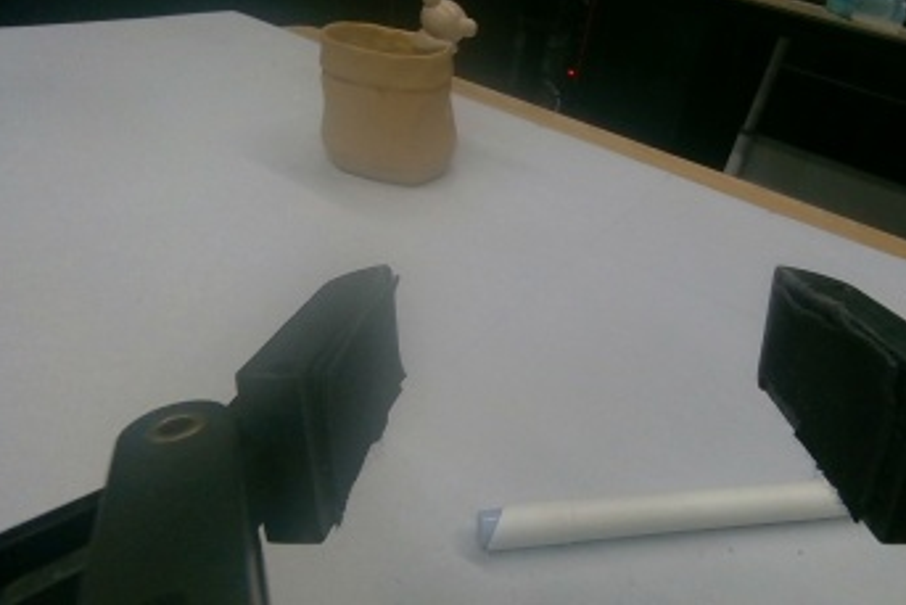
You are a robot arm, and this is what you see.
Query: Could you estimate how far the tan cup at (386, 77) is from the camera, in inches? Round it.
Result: 13 inches
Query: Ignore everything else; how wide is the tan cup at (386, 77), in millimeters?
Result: 74 millimeters
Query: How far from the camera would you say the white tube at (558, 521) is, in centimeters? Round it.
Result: 17 centimeters
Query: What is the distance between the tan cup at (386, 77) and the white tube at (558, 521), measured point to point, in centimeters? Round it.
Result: 25 centimeters
